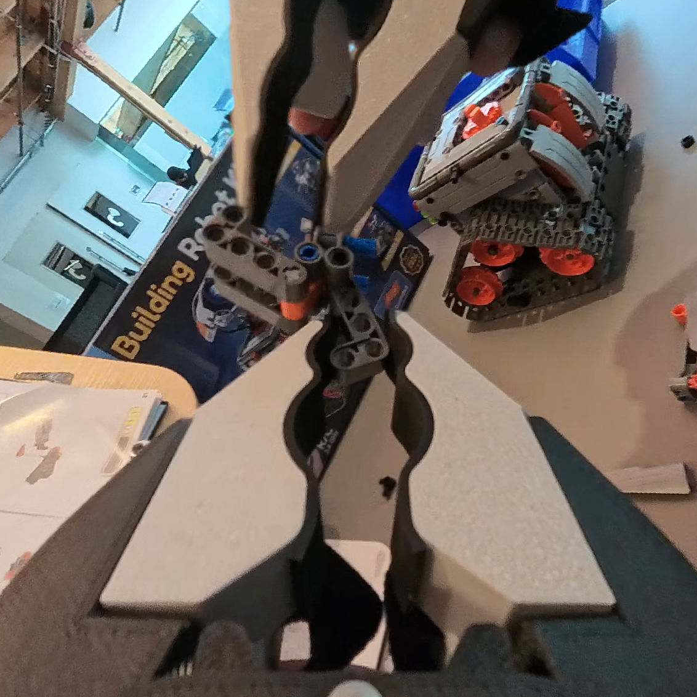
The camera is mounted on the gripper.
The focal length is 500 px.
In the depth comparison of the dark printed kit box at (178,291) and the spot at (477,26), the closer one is the spot at (477,26).
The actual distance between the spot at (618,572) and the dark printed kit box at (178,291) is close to 0.395 m.
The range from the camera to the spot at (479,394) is 0.099 m.
